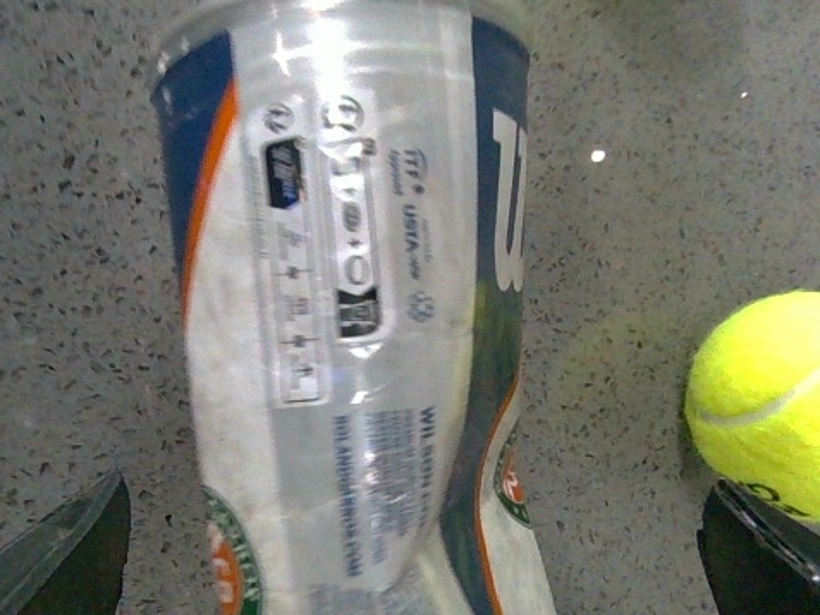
Swinging the camera to the left, is the ball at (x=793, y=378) lost from view earlier or later than the middle of the current shot?
Earlier.
Suppose a sheet of paper hides the photo's left half. Would most of the ball be hidden?
No.
